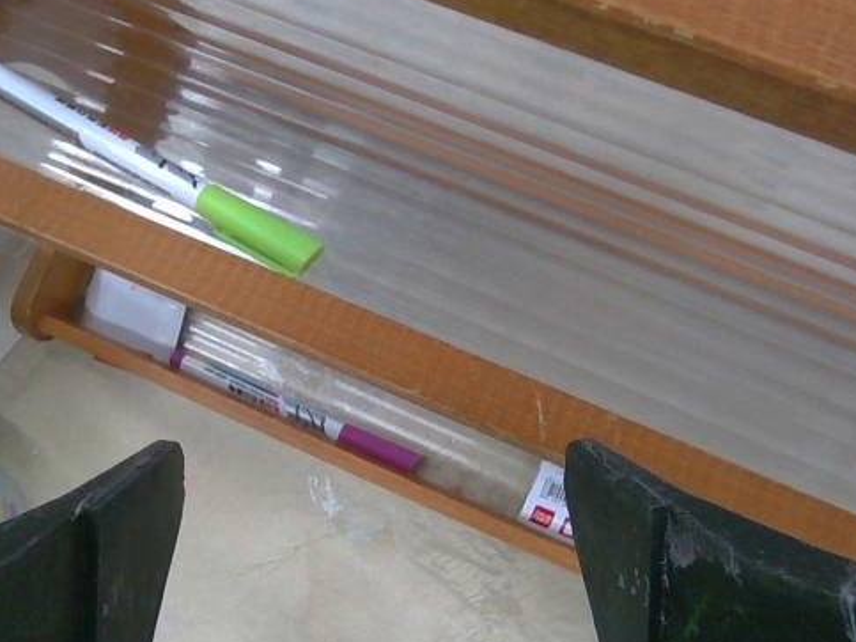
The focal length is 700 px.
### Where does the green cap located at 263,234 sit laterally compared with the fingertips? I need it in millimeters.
34 mm left

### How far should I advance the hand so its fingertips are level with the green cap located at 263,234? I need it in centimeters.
8.6 cm

